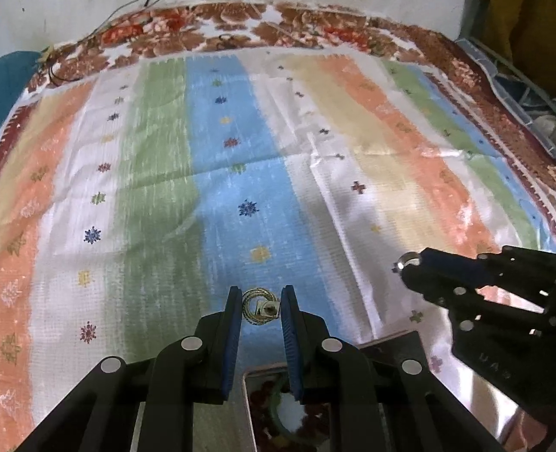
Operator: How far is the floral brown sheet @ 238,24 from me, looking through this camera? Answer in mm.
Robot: 605
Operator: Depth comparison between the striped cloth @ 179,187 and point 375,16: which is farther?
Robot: point 375,16
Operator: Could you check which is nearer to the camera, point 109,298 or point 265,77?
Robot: point 109,298
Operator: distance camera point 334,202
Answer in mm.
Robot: 313
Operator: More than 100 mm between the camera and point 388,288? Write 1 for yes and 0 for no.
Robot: 1
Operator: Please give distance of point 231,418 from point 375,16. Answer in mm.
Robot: 1208
